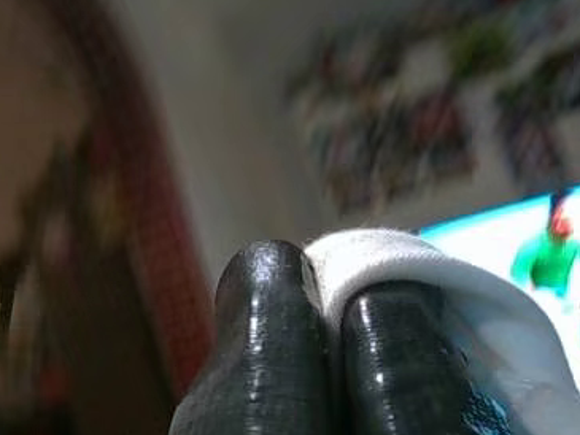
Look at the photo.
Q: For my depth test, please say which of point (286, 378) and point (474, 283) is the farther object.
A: Point (474, 283)
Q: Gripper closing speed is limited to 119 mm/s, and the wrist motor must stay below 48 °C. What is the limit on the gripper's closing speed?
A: The gripper's closing speed is limited to 119 mm/s.
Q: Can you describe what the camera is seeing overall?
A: Two dark gripper fingers are in the foreground, with a piece of pale fabric at their tips. Behind them is a blurry room with a reddish curved shape on the left and a patch of mixed colors on a pale surface at the upper right. A bright area with a green shape shows at the right edge.
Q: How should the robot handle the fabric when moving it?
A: Keep a gentle but steady grip and move slowly so the fabric doesn't slip or snag.
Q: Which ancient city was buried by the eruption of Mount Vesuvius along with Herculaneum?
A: Pompeii
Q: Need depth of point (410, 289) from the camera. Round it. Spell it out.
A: Eight centimetres
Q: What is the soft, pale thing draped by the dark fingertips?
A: It looks like a piece of white fabric.
